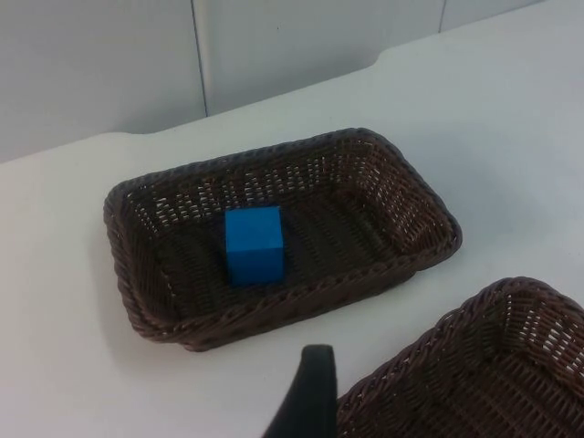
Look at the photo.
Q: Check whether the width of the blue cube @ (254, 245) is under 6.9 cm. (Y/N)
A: Y
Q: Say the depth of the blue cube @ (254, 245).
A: 48.0 cm
